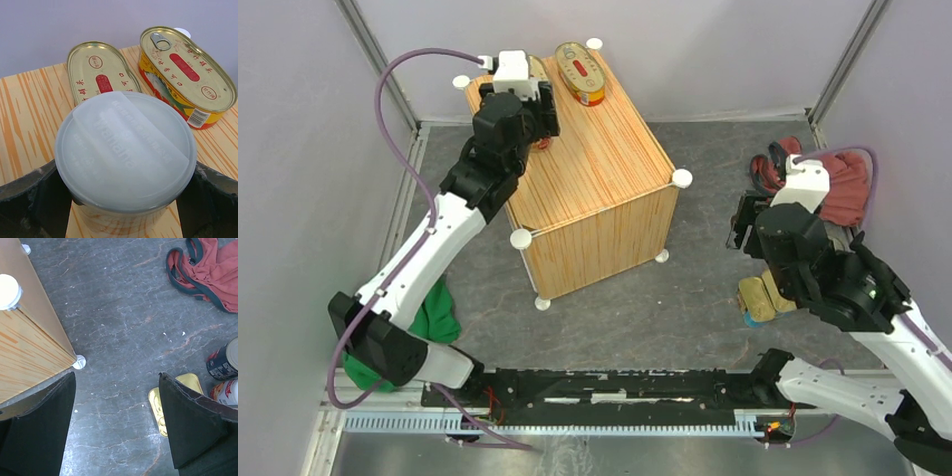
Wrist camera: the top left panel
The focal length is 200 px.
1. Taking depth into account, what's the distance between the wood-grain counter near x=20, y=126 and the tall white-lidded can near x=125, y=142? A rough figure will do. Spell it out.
Seven inches
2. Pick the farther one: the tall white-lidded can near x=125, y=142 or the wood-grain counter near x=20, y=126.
The wood-grain counter
